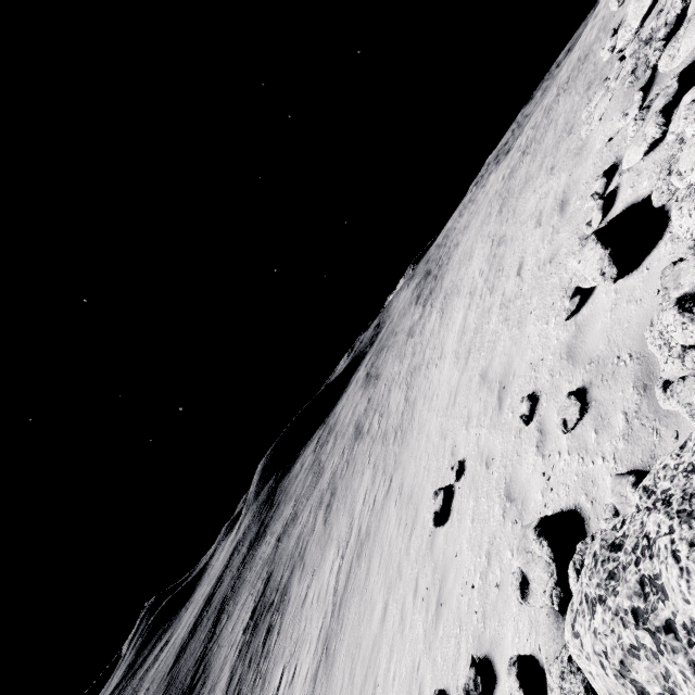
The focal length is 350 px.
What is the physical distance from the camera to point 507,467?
5691mm

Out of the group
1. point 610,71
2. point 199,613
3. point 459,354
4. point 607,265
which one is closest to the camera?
point 607,265

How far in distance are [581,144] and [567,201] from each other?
176 cm

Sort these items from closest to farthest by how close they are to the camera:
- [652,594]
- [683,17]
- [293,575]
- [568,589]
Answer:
[652,594] < [568,589] < [683,17] < [293,575]

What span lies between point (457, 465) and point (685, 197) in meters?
6.56

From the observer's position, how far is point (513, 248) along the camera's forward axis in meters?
11.0

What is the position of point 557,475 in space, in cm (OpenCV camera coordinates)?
(251, 152, 415)

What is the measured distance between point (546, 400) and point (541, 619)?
106 inches

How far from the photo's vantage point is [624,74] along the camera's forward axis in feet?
19.0

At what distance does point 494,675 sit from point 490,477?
279 cm

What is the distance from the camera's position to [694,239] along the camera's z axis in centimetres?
301

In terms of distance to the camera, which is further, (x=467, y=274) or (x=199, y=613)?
(x=199, y=613)

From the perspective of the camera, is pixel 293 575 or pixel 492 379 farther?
pixel 293 575

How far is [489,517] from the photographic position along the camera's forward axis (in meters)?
5.78

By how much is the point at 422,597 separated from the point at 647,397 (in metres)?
7.06

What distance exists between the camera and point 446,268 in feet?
110

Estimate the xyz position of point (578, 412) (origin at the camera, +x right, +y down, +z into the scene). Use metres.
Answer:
(2.66, 0.75, 4.01)

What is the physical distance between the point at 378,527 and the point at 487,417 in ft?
36.4

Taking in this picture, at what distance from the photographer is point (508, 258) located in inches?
436

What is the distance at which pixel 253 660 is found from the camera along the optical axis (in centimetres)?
3105

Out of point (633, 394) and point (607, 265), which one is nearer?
point (633, 394)

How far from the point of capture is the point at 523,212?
11672 millimetres

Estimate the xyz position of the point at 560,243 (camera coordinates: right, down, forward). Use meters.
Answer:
(4.19, -2.04, 6.82)
